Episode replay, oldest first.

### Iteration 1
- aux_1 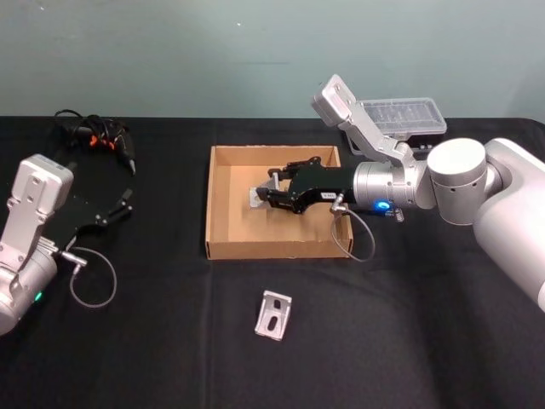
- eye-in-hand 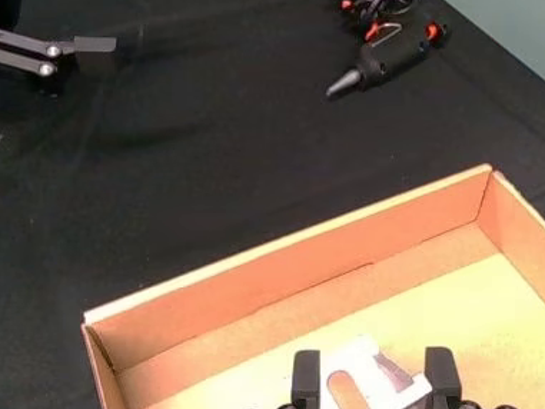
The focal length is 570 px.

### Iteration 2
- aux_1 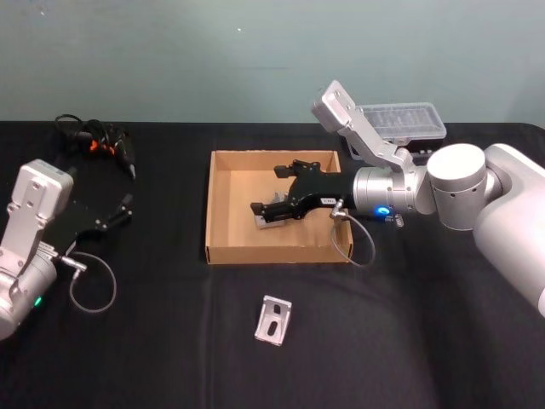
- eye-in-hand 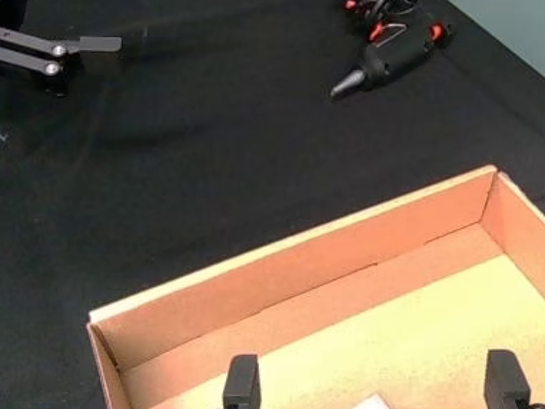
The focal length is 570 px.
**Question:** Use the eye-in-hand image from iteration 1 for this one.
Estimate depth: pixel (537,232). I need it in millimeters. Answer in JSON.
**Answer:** {"result_mm": 257}

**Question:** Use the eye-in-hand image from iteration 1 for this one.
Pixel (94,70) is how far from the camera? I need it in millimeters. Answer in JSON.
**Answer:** {"result_mm": 266}

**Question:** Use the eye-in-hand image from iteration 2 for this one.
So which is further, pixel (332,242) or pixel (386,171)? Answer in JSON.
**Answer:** {"result": "pixel (386,171)"}

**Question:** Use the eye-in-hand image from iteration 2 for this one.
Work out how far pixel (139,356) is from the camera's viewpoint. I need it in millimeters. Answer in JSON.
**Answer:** {"result_mm": 253}

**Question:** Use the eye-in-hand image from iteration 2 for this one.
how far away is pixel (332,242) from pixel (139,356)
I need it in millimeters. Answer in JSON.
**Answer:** {"result_mm": 97}

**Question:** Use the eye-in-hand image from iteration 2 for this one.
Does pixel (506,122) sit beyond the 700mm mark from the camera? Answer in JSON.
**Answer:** {"result": false}

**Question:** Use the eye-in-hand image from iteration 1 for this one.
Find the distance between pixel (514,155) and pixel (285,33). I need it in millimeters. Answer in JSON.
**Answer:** {"result_mm": 198}

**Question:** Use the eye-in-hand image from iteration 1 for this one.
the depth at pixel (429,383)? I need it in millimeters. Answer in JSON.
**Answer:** {"result_mm": 150}

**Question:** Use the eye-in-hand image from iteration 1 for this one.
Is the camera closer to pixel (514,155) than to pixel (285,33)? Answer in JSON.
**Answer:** {"result": true}

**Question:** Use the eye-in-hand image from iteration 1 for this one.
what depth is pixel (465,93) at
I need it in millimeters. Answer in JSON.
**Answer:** {"result_mm": 379}

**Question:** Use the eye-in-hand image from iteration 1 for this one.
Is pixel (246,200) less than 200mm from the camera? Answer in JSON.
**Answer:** {"result": false}

